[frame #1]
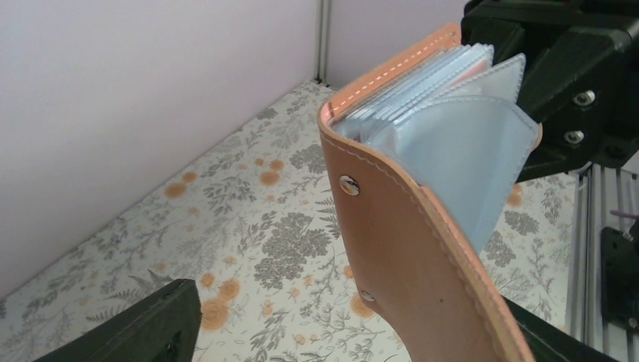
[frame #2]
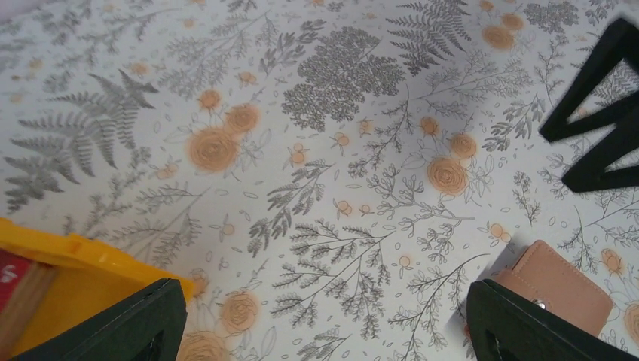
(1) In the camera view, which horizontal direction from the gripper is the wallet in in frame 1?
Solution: right
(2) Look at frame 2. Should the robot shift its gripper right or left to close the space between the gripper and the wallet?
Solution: right
